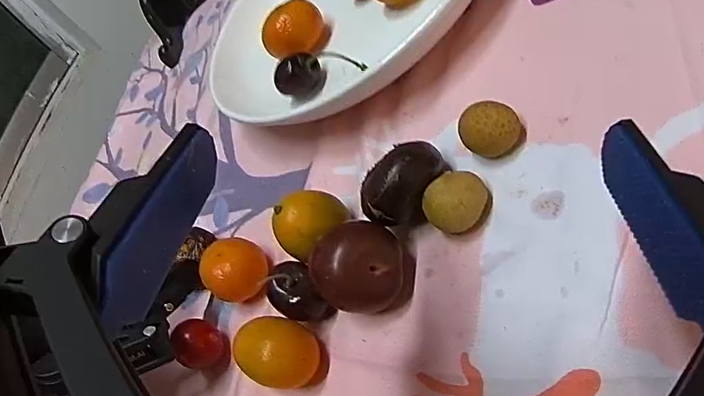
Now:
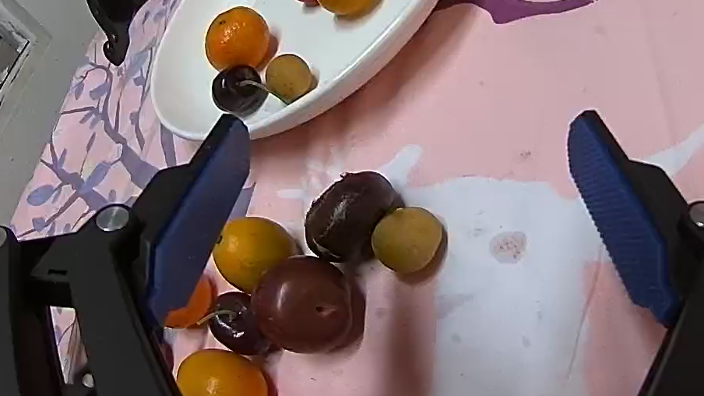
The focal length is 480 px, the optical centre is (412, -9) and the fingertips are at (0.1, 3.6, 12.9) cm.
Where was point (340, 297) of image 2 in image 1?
[393, 258]
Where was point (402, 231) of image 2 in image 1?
[450, 191]
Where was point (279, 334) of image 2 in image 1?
[334, 294]
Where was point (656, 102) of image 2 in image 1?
[680, 67]
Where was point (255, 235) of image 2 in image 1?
[312, 205]
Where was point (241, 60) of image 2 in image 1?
[298, 47]
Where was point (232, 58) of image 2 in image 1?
[290, 46]
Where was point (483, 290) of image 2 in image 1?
[524, 246]
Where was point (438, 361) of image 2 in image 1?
[482, 316]
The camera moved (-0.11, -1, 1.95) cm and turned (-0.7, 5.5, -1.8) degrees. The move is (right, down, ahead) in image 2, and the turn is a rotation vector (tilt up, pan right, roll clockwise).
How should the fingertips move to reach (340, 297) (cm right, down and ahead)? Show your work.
Same point in image 1: (393, 258)
Lens distortion: too large to triangulate
Estimated depth ~ 14.6 cm
Right of the camera ~ -2.6 cm
Down from the camera ~ 11.0 cm
From the fingertips = (right, down, depth) - fingertips = (-2.6, 11.0, 14.6) - (0.1, 3.6, 12.9) = (-2.7, 7.4, 1.7) cm
Would closing now pinch that exact spot? no
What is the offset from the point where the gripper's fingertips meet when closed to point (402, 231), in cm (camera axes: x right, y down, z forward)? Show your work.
Same point in image 1: (450, 191)
Lens distortion: too large to triangulate
Estimated depth ~ 15.6 cm
Right of the camera ~ -0.4 cm
Down from the camera ~ 8.5 cm
From the fingertips = (right, down, depth) - fingertips = (-0.4, 8.5, 15.6) - (0.1, 3.6, 12.9) = (-0.5, 4.9, 2.7) cm
Would closing now pinch that exact spot? no
